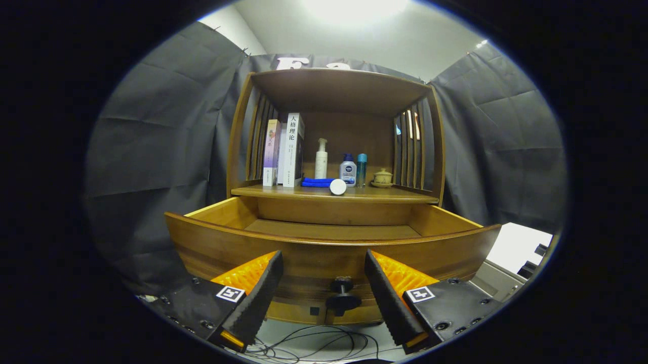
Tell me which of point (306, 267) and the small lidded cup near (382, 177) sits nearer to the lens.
point (306, 267)

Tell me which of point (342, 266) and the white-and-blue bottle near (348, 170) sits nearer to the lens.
point (342, 266)

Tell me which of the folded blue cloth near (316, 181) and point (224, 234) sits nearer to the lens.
point (224, 234)

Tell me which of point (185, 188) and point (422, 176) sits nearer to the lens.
point (422, 176)

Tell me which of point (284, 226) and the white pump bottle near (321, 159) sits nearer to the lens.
point (284, 226)

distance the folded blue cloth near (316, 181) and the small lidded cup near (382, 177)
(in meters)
approximately 0.253 metres

